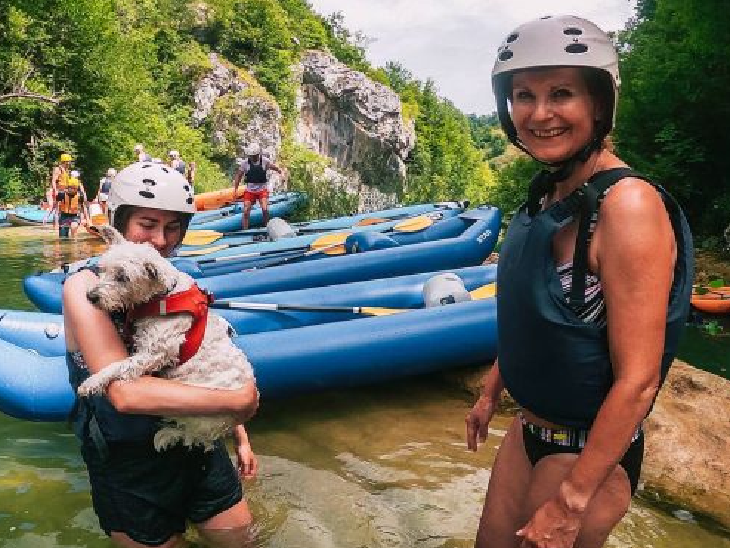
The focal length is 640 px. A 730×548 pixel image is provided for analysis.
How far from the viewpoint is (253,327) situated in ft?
14.4

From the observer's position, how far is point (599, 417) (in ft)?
4.59

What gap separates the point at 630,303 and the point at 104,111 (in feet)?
70.6

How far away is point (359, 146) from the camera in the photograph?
44.6 meters

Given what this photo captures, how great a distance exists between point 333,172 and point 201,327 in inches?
1620

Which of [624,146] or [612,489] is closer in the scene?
[612,489]

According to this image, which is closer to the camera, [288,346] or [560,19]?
[560,19]

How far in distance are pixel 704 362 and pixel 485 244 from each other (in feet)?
7.97

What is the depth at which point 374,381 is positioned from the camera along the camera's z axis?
158 inches

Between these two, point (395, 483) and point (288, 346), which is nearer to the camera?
point (395, 483)

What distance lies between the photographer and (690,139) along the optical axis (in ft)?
49.2

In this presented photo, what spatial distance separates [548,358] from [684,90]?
1510 centimetres

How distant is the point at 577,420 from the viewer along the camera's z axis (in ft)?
5.08

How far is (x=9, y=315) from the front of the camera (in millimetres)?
4177

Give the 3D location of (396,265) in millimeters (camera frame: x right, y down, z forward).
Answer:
(296, -93, 6328)

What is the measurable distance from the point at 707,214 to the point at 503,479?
586 inches

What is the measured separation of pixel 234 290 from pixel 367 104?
39630 millimetres

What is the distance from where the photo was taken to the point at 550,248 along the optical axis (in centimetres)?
151

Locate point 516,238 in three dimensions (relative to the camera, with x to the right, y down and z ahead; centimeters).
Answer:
(38, -9, 166)

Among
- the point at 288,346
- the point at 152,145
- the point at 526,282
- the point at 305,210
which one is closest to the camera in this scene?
the point at 526,282

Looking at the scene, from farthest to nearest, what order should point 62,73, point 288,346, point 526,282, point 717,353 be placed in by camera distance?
point 62,73
point 717,353
point 288,346
point 526,282

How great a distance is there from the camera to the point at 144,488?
6.32 feet

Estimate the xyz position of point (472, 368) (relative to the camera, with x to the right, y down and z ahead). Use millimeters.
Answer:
(711, 633, 4440)
